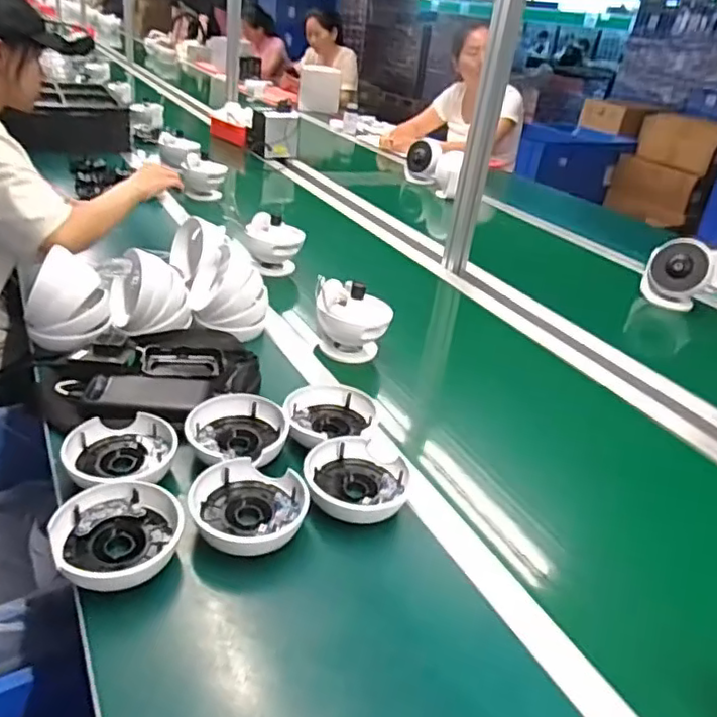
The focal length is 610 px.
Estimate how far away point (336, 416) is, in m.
0.76
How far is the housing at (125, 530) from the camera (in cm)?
58.3
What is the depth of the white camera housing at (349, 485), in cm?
69.4
